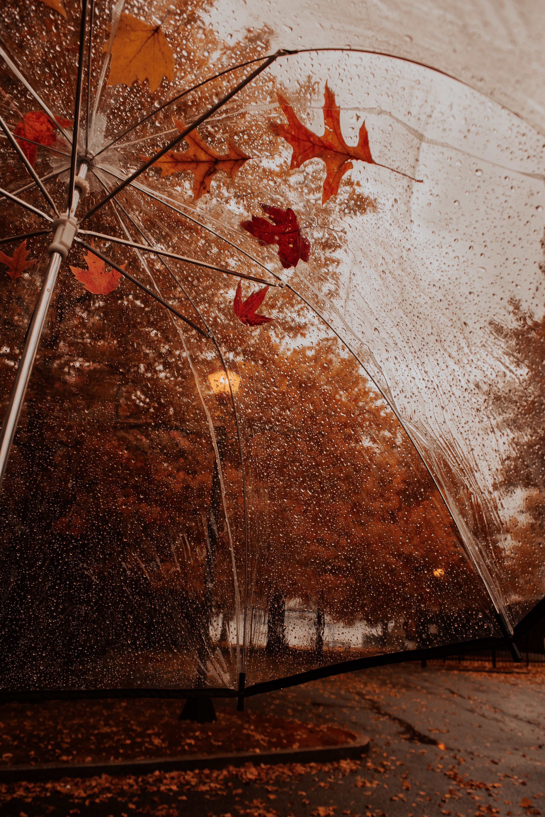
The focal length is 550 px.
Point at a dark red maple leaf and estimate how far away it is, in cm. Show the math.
Location: (280, 234)
Endpoints: (252, 216), (308, 259)
Size in pixels = sqrt((308 - 252)**2 + (259 - 216)**2) = 71 px
True size ~ 6.0 cm
Depth = focal length * true size / size in pixels = 550 * 6.0 / 71 = 46.5 cm
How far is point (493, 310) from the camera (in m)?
0.40
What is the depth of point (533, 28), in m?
0.31
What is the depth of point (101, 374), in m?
0.55
